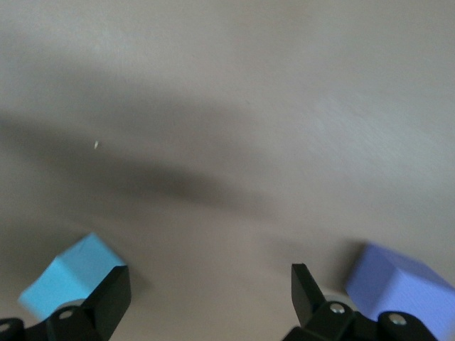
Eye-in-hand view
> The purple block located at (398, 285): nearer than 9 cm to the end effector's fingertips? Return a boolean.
false
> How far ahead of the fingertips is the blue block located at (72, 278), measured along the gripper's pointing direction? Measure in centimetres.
8.0
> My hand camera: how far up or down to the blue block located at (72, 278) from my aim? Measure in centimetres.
4.6 down
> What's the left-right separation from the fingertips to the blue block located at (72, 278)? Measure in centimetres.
13.1 to the left
